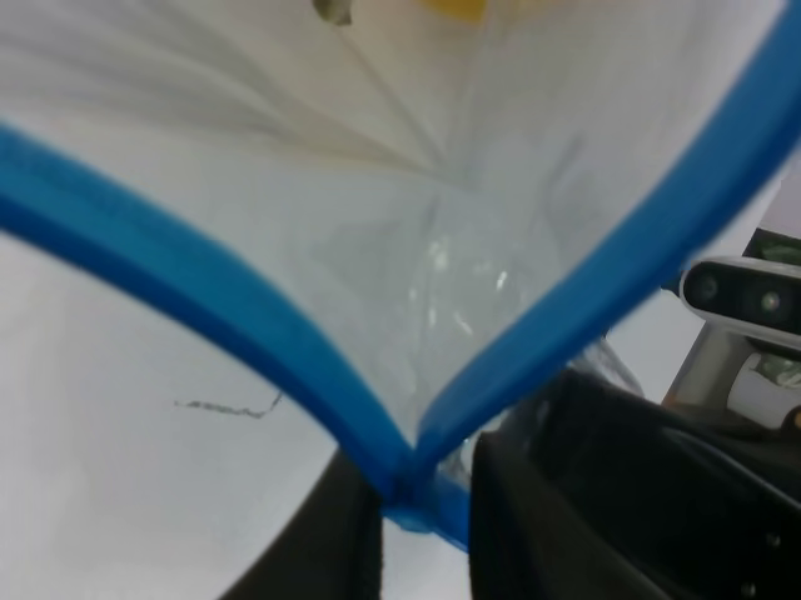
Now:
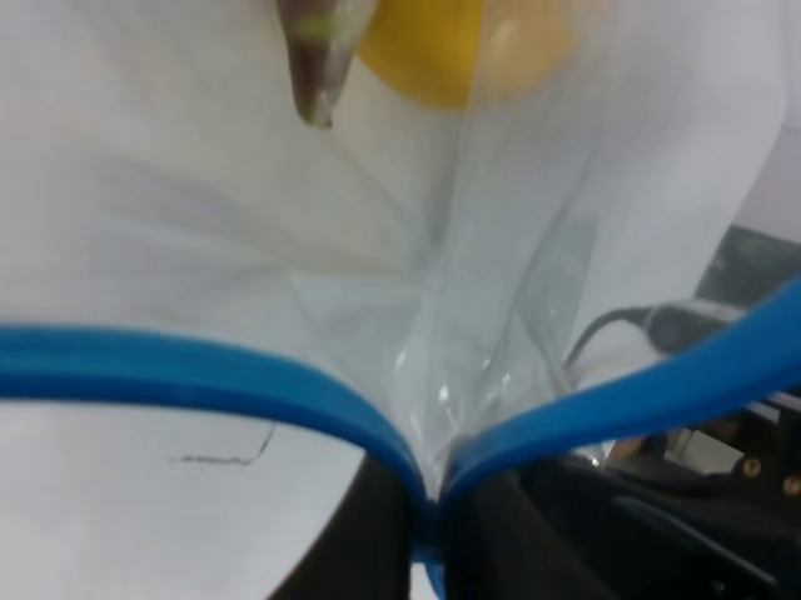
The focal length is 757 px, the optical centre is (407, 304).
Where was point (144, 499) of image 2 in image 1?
[149, 448]
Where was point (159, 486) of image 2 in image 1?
[165, 436]
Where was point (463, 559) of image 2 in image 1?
on the gripper
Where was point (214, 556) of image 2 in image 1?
[224, 517]
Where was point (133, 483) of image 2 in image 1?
[137, 429]
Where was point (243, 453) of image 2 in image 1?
[254, 405]
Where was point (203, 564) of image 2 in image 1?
[212, 525]
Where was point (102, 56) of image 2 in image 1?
out of view
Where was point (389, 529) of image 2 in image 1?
on the gripper
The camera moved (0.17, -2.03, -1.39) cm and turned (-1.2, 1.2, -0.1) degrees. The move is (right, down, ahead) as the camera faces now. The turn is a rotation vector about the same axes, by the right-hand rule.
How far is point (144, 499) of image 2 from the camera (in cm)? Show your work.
Same point in image 1: (149, 448)
Lens distortion: small
Without the rotation = (149, 448) rotated by (1.2, -1.2, 0.1) degrees = (132, 432)
Parallax in y = 432 − 499 = -67 px
Pixels from centre = 432 − 304 = 128 px
Depth = (focal length × move down − pixels from centre × move ahead) ÷ parallax = (757 × (-2.03) − 128 × (-1.39)) ÷ (-67) = (-1536.71 − (-177.92)) ÷ (-67) = -1358.79 ÷ (-67) = 20.3 cm
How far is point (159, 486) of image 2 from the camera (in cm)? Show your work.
Same point in image 1: (165, 436)
Lens distortion: small
Without the rotation = (165, 436) rotated by (1.2, -1.2, 0.1) degrees = (148, 420)
Parallax in y = 420 − 486 = -66 px
Pixels from centre = 420 − 304 = 116 px
Depth = (focal length × move down − pixels from centre × move ahead) ÷ parallax = (757 × (-2.03) − 116 × (-1.39)) ÷ (-66) = (-1536.71 − (-161.24)) ÷ (-66) = -1375.47 ÷ (-66) = 20.8 cm
